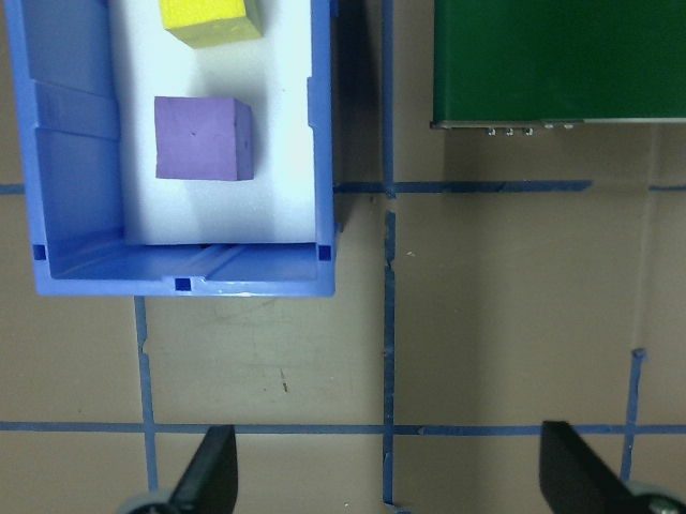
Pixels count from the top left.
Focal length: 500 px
If this photo were mirrored left to right, would the purple block located at (x=204, y=133) end up on the left half?
=> no
The purple block located at (x=204, y=133) would end up on which side, right or left, if the picture were turned through 180°?
=> right
Suppose two copies of the yellow block located at (x=200, y=21) slid sideways at the same speed in opposite directions. Which way, left or right, is the one that exits the photo last going?
=> right
